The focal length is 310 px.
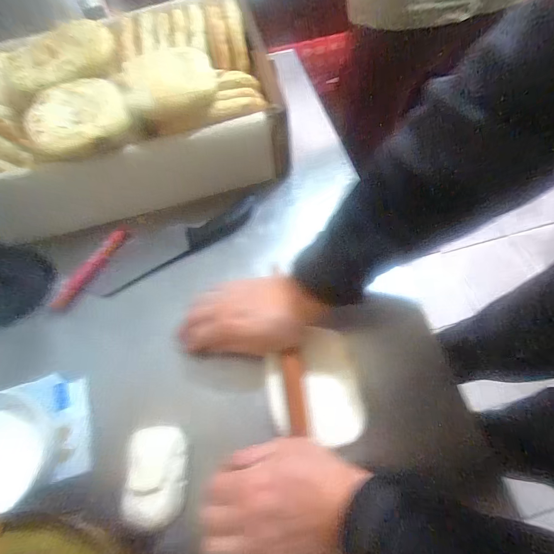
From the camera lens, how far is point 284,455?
28.1 cm

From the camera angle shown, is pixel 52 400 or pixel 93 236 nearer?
pixel 52 400

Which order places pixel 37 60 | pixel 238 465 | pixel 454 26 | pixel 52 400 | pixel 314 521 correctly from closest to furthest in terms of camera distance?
pixel 314 521 < pixel 238 465 < pixel 52 400 < pixel 37 60 < pixel 454 26

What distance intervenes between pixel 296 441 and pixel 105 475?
0.207 metres

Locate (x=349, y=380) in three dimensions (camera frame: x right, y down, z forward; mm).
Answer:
(83, 117, 351)

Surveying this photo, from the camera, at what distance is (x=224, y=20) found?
46.0 centimetres

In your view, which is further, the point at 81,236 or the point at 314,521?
the point at 81,236

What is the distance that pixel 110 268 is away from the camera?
0.437 m

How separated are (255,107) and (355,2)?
57.7 centimetres

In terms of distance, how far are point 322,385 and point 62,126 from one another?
0.424 meters

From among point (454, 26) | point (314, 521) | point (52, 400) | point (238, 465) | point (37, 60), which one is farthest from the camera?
point (454, 26)

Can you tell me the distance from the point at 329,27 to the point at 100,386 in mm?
1472

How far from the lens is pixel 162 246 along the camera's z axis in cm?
44.5

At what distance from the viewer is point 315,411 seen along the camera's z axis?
1.137 ft

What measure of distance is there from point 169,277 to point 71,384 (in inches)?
6.87

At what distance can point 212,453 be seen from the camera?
32.4 cm

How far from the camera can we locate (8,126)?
0.439 m

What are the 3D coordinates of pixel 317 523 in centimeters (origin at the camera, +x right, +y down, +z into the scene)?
(3.3, 20.2, 25.3)

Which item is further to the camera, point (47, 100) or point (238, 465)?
point (47, 100)

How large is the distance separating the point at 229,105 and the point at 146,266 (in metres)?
0.241

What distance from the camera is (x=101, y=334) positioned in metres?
0.415

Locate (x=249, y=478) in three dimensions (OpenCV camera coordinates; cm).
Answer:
(-2.4, 17.8, 27.3)

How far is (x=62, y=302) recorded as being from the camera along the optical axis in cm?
42.1
